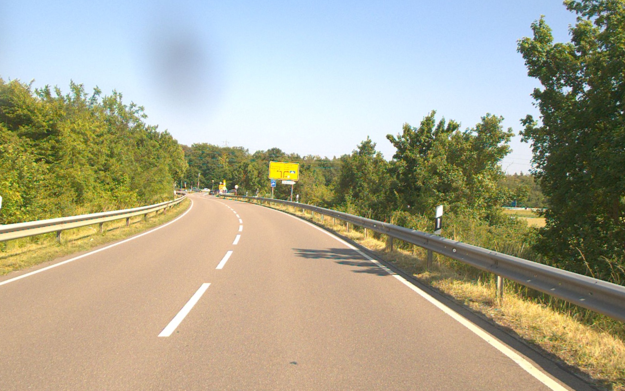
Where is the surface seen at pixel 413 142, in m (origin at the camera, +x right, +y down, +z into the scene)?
(5.09, -2.55, 32.19)

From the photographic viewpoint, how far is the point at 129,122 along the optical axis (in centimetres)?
3876

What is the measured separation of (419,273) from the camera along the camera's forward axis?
12.2 metres

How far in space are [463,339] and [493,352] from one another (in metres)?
0.52

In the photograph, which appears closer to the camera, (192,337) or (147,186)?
(192,337)

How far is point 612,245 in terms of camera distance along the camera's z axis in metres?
11.3

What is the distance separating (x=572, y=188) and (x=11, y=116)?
19.8 metres

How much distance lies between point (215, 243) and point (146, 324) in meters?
11.0

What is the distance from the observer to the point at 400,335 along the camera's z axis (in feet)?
22.4

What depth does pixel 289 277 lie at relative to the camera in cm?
1137

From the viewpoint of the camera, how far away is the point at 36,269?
470 inches

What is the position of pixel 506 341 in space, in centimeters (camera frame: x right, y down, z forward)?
(201, 144, 662)

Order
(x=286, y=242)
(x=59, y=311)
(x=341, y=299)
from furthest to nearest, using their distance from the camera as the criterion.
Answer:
(x=286, y=242) → (x=341, y=299) → (x=59, y=311)

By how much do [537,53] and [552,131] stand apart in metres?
1.82

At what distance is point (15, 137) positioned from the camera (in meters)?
21.9

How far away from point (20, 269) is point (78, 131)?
19.3m

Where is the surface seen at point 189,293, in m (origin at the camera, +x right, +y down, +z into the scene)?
(-1.84, 1.39, 9.43)

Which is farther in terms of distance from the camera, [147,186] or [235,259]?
[147,186]

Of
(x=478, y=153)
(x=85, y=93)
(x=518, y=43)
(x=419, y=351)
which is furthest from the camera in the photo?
(x=85, y=93)

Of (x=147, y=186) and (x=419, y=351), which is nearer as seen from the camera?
(x=419, y=351)

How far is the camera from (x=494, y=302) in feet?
29.5

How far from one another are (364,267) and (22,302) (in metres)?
6.68

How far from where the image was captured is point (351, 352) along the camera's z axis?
6.11m
